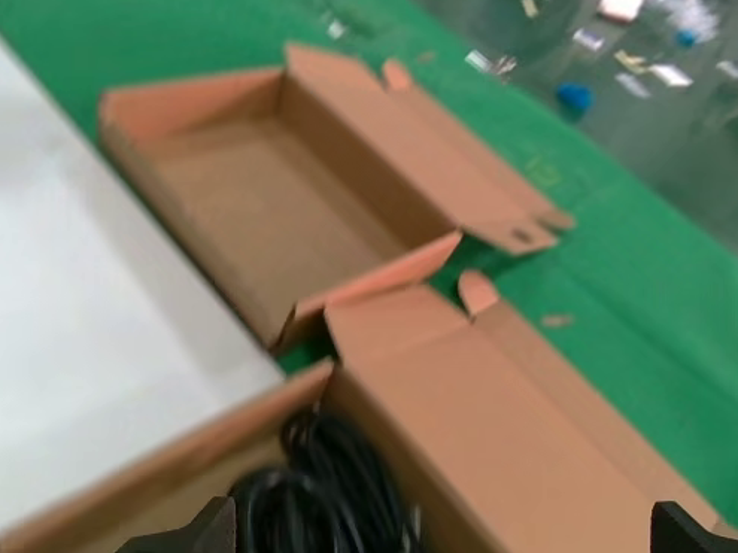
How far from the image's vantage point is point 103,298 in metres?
0.387

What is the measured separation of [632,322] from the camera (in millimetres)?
555

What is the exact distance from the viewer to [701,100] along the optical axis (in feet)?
11.074

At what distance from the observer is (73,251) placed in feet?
1.325

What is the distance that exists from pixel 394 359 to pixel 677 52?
4294mm

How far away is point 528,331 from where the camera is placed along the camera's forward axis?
49.9cm

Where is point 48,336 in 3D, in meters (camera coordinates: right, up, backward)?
(-0.189, -0.035, -0.358)

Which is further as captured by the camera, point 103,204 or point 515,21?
point 515,21

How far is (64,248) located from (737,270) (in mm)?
713

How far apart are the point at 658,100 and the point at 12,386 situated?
11.465 feet

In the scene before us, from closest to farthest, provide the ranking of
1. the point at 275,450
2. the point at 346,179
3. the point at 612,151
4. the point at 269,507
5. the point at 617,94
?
the point at 269,507
the point at 275,450
the point at 346,179
the point at 612,151
the point at 617,94

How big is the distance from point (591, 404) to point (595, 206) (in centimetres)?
30.0

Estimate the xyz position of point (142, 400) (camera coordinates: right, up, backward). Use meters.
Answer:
(-0.131, -0.072, -0.350)

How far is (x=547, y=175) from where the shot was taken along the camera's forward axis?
69.3 cm

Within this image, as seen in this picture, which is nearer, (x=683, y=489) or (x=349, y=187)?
(x=683, y=489)

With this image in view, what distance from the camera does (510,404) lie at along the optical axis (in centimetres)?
43.0

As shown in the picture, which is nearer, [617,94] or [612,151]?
[612,151]

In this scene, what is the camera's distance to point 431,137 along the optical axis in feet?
2.133

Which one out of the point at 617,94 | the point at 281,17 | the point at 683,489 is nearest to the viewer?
the point at 683,489

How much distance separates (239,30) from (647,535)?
2.109 ft

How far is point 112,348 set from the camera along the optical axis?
0.366 meters

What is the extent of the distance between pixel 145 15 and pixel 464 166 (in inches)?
14.92

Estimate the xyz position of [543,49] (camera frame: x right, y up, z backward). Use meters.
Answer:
(0.928, 1.207, -3.020)
